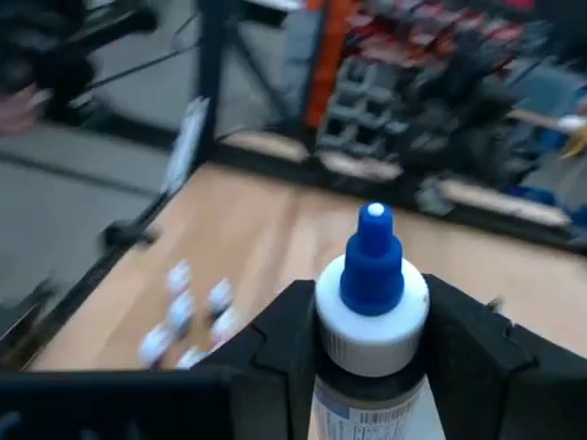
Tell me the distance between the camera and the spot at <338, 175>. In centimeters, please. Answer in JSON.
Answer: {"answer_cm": 68.4}
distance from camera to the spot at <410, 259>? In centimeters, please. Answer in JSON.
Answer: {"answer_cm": 57.2}
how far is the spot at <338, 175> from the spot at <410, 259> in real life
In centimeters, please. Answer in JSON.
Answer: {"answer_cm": 20.0}
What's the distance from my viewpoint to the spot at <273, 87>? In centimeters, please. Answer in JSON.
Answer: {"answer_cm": 61.9}
